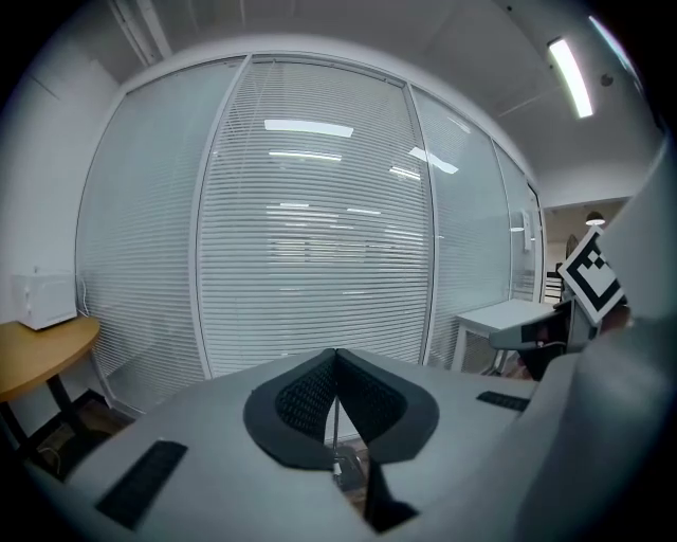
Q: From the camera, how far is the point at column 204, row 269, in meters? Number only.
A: 0.451
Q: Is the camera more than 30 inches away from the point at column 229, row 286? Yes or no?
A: No
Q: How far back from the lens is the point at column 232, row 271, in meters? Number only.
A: 0.476
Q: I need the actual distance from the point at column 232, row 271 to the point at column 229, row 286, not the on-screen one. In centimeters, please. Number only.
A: 5.1
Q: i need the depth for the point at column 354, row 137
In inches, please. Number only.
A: 21.9
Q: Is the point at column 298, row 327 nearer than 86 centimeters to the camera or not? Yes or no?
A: Yes
